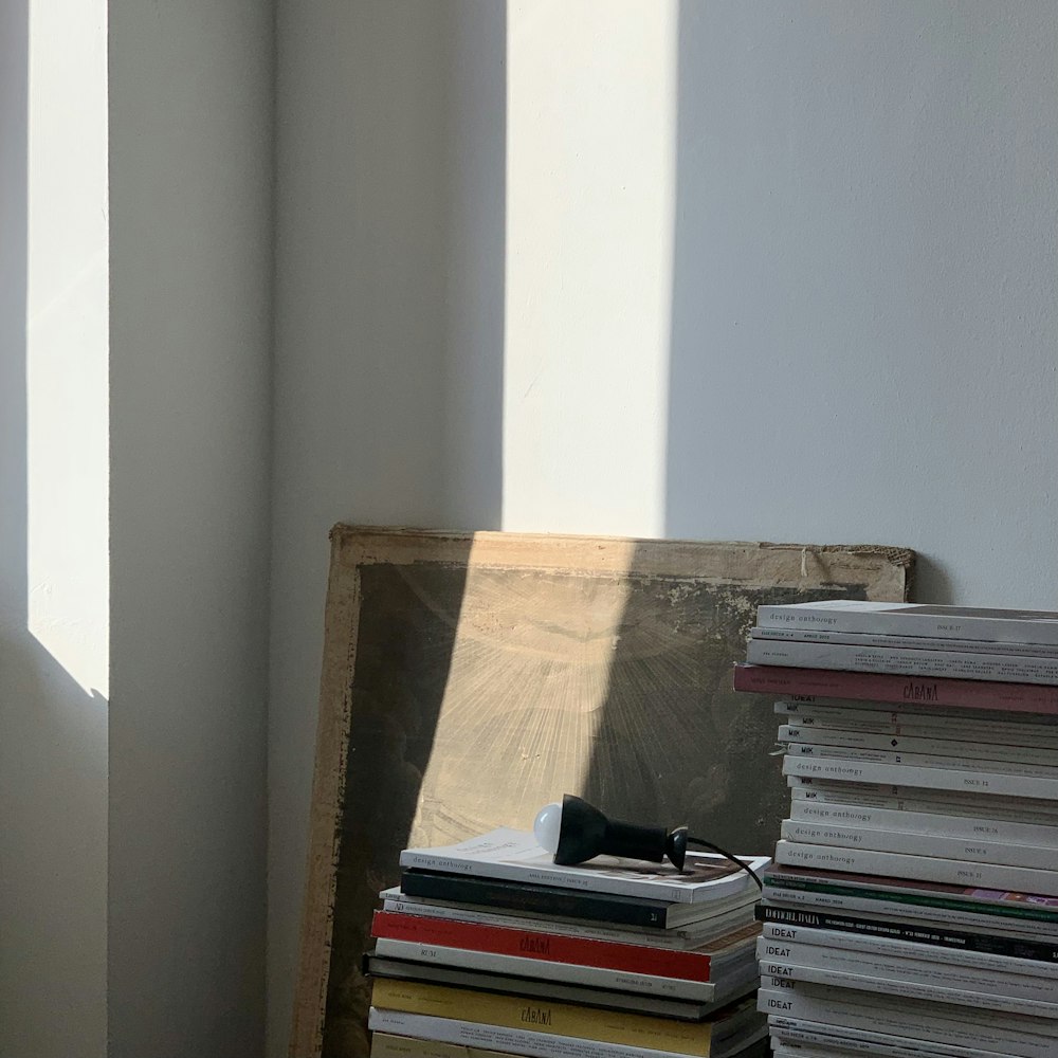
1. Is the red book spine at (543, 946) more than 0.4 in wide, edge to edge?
Yes
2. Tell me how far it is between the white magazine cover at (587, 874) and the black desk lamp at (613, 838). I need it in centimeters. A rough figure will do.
5 cm
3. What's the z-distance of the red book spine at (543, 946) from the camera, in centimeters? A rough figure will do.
183 cm
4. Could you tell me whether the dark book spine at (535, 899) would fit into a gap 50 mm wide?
Yes
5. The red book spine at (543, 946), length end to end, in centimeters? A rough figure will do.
30 cm
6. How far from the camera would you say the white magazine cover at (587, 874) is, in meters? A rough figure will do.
1.84 m
